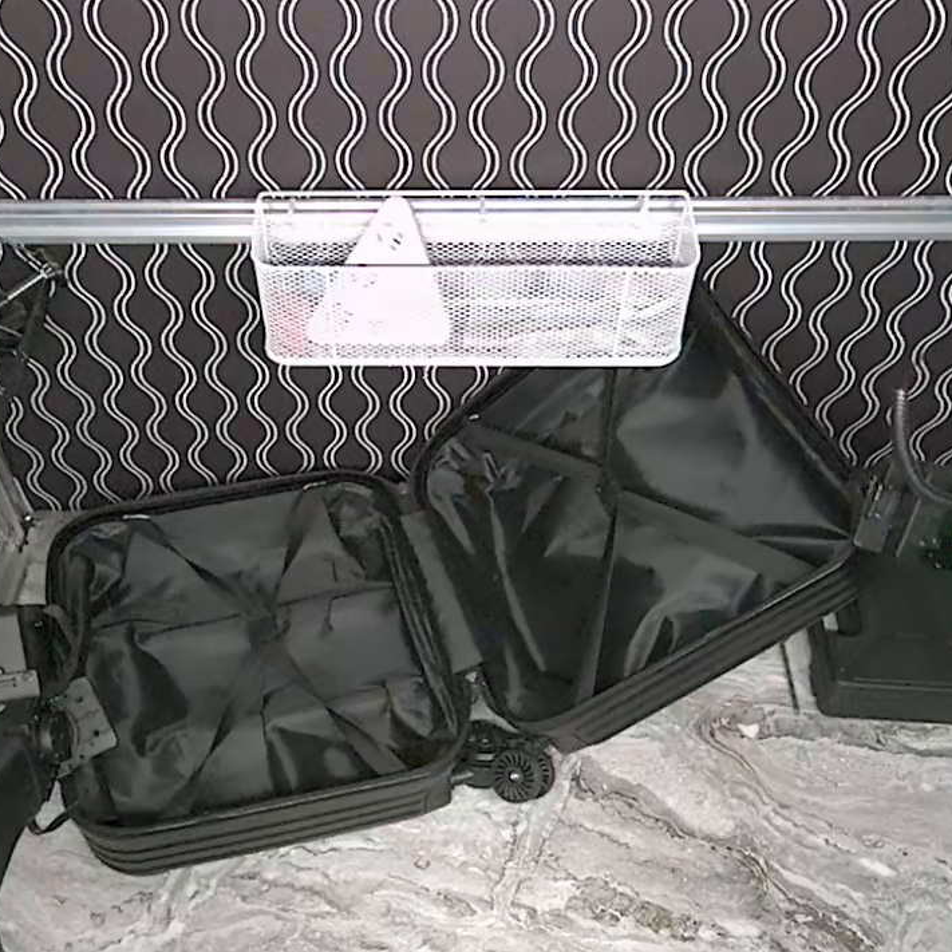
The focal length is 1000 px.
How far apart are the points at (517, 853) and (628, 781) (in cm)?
13.9
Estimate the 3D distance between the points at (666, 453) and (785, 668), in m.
0.272
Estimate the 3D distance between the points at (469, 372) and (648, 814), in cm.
52.0
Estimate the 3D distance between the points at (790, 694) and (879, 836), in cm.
17.2
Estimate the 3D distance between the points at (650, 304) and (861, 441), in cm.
38.7
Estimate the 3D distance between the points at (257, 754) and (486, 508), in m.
0.383
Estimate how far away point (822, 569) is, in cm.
78.9
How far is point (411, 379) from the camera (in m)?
1.128
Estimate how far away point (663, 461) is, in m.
1.020
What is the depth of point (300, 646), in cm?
108.6
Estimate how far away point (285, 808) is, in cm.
86.6
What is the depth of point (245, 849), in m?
0.910
